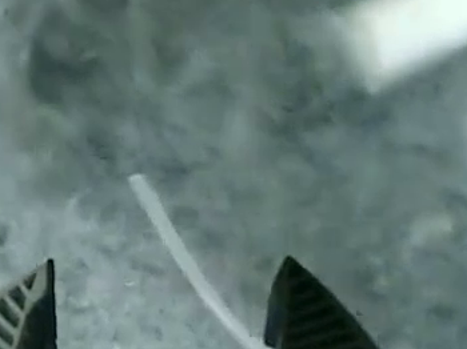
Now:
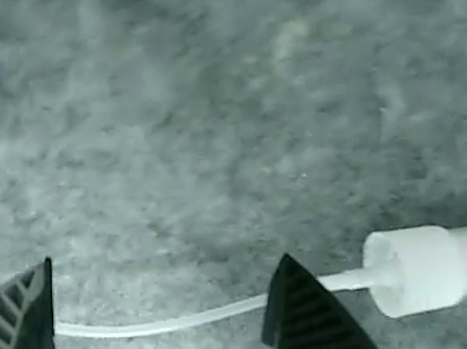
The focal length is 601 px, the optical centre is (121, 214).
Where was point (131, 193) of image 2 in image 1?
[196, 322]
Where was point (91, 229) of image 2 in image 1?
[138, 343]
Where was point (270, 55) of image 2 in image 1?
[402, 238]
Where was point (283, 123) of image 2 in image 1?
[385, 310]
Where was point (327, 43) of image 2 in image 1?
[462, 248]
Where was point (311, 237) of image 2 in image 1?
out of view
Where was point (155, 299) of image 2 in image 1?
out of view
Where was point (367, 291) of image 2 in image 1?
out of view
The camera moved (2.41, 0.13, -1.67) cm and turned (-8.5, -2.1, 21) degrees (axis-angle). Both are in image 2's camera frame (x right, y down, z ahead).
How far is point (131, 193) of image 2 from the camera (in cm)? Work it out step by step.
Match in image 1: (196, 322)
Lens distortion: small
With the camera's turn undone = (196, 322) rotated by (8.5, 2.1, -21) degrees = (235, 196)
Parallax in x = 235 - 131 = 104 px
Pixels from centre = 235 - 121 = 114 px
Depth = (focal length * move right - pixels from centre * move ahead) / parallax = (601 * 2.41 - 114 * (-1.67)) / 104 = (1448.41 - (-190.38)) / 104 = 1638.79 / 104 = 15.8 cm
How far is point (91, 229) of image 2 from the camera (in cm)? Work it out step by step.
Match in image 1: (138, 343)
Lens distortion: small
With the camera's turn undone = (138, 343) rotated by (8.5, 2.1, -21) degrees = (187, 236)
Parallax in x = 187 - 91 = 96 px
Pixels from centre = 187 - 121 = 66 px
Depth = (focal length * move right - pixels from centre * move ahead) / parallax = (601 * 2.41 - 66 * (-1.67)) / 96 = (1448.41 - (-110.22)) / 96 = 1558.63 / 96 = 16.2 cm
